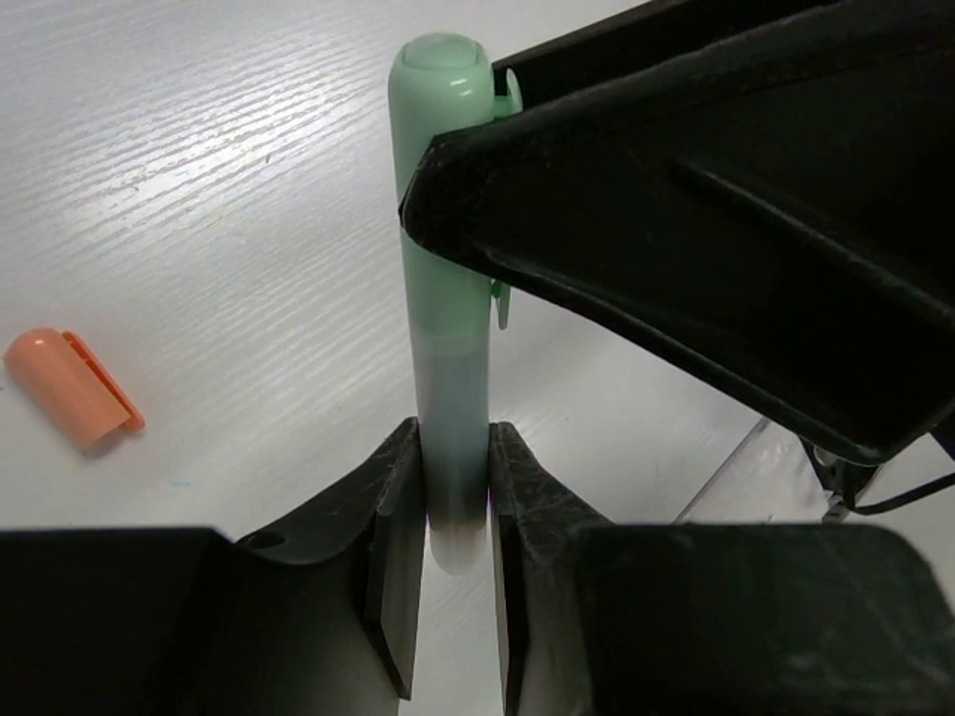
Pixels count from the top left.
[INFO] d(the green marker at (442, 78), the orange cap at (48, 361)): 17 cm
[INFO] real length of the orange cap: 4 cm
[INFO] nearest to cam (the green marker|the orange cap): The green marker
